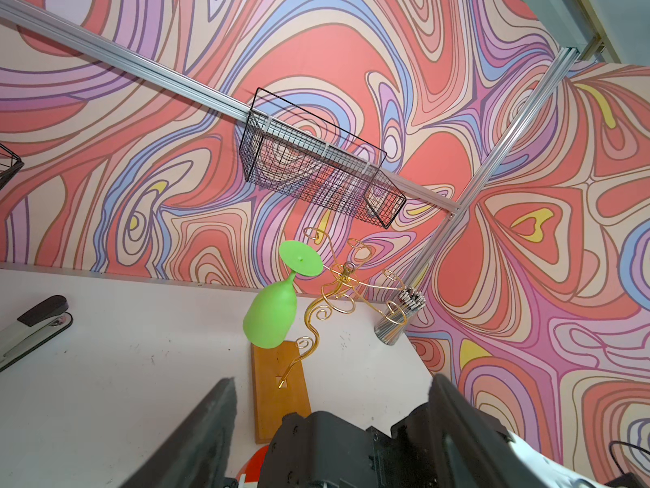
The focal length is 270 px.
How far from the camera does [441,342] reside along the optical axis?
967 millimetres

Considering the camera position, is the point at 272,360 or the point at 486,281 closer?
the point at 272,360

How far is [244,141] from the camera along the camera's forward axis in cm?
62.9

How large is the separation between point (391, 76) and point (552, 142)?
1.680 feet

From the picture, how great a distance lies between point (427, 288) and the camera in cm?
105.2

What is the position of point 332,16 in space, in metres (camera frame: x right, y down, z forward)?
(0.017, -0.448, 0.567)

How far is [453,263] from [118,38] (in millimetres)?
1040

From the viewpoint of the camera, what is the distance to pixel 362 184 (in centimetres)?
80.7

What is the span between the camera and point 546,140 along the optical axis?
2.584 ft

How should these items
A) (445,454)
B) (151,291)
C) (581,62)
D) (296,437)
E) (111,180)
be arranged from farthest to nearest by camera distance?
(581,62) → (151,291) → (111,180) → (296,437) → (445,454)

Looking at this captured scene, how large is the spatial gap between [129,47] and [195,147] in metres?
0.187

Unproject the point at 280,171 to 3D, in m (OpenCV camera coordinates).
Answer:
(-0.115, -0.177, 0.704)

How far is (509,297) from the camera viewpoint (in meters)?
0.801

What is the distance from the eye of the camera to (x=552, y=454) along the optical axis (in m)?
0.665

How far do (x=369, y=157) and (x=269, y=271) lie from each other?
1.461 feet

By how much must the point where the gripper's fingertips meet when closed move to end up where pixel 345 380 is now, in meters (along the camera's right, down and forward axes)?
(0.055, 0.289, 0.634)

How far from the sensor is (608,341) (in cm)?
61.2

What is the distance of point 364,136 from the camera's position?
0.738 m

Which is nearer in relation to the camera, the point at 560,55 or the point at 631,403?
the point at 631,403

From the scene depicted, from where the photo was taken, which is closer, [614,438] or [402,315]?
[614,438]

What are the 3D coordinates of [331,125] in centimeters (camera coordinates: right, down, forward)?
(1.6, -28.2, 69.2)

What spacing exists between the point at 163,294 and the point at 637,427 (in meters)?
1.081

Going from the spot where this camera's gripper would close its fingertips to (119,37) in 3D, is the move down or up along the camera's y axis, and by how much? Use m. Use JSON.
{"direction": "up", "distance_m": 0.382}

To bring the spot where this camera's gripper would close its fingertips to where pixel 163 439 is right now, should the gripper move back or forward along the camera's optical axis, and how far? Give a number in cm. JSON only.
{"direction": "forward", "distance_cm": 37.0}

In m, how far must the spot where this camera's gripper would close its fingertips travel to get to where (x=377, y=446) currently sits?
0.144

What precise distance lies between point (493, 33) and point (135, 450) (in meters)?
1.131

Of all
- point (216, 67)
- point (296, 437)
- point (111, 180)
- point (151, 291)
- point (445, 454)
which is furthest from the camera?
point (151, 291)
